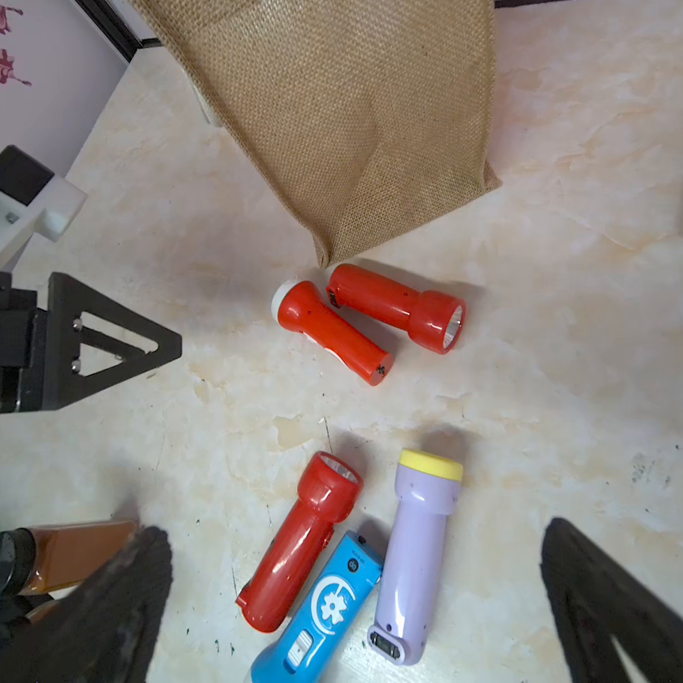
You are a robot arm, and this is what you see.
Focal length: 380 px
Does the gripper lie to the left of the red flashlight at 329,487? Yes or no?
No.
Is the lilac flashlight at 428,475 beyond a 10 in straight-line reach from the fingertips of the gripper? Yes or no?
No.
